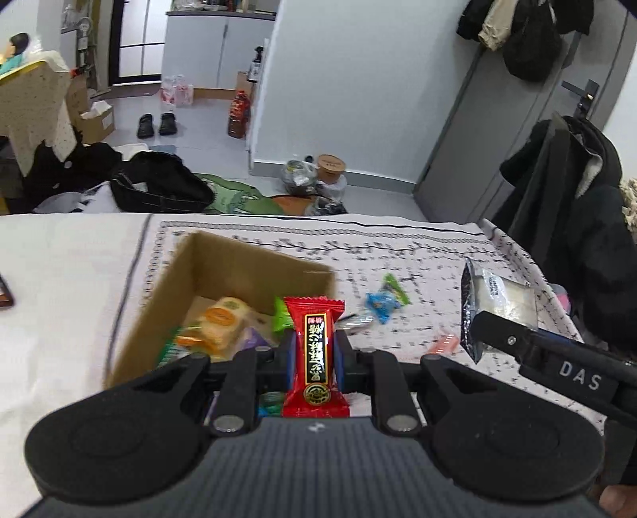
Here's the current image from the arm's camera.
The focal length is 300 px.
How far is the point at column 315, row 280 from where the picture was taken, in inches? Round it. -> Approx. 12in.
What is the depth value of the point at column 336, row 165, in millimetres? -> Approx. 1308mm.
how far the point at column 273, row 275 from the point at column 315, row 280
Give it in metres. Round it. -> Approx. 0.04m.
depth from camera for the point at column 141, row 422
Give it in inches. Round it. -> Approx. 2in.
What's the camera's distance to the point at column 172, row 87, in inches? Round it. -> Approx. 69in.
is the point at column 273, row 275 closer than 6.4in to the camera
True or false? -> False.
